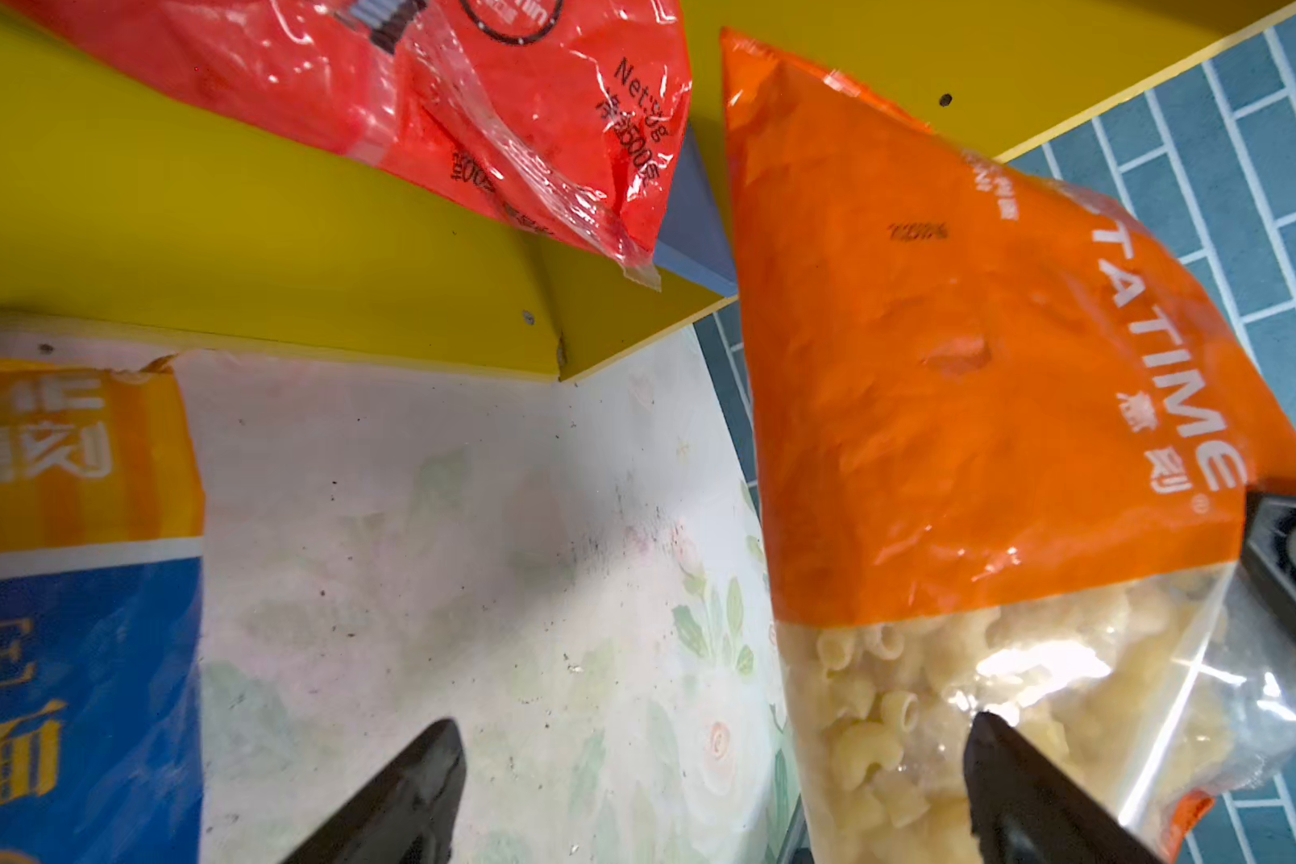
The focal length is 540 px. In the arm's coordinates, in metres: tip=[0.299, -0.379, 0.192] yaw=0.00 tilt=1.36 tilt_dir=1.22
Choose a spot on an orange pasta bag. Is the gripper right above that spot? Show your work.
Orange pasta bag: pixel (1018, 418)
Going straight down, the gripper lands at: (201, 818)
Error right in the image ≈ 0.050 m
Error up in the image ≈ 0.073 m
Image right, in the arm's axes = (cos(yaw), sin(yaw)) = (cos(0.00), sin(0.00)) = (1.000, 0.000)
Image up, in the arm's axes = (-sin(yaw), cos(yaw)) = (0.000, 1.000)
Move = error right · image right + error up · image up = 0.050 · (1.000, 0.000) + 0.073 · (0.000, 1.000) = (0.050, 0.073) m
Target = tip + move = (0.299, -0.379) + (0.050, 0.073) = (0.349, -0.306) m
Distance to move = √(0.050² + 0.073²) = 0.088 m
Lined up (within 0.02 m)? 0.088 ≥ 0.02, so no
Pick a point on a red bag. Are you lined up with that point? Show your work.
Red bag: pixel (486, 66)
Going straight down, the gripper lands at: (201, 818)
Error right in the image ≈ -0.076 m (measured in the arm's xy plane; from this camera angle, the point appears right of the landing spot)
Error up in the image ≈ 0.116 m
Image right, in the arm's axes = (cos(yaw), sin(yaw)) = (cos(0.00), sin(0.00)) = (1.000, 0.000)
Image up, in the arm's axes = (-sin(yaw), cos(yaw)) = (0.000, 1.000)
Move = error right · image right + error up · image up = -0.076 · (1.000, 0.000) + 0.116 · (0.000, 1.000) = (-0.076, 0.116) m
Target = tip + move = (0.299, -0.379) + (-0.076, 0.116) = (0.223, -0.263) m
Distance to move = √((-0.076)² + 0.116²) = 0.139 m
Lined up (within 0.02 m)? 0.139 ≥ 0.02, so no
